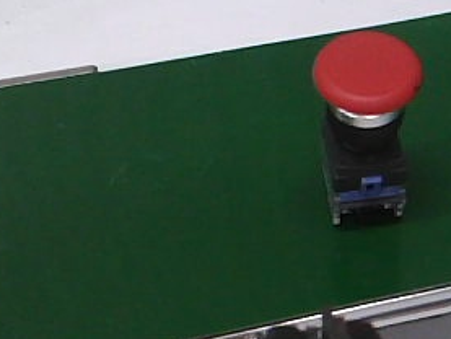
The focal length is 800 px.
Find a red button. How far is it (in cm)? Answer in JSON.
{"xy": [367, 70], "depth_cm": 27.2}
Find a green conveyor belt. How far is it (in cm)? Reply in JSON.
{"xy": [127, 209], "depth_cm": 33.7}
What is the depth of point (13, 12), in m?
0.505
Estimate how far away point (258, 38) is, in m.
0.491
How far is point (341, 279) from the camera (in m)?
0.316
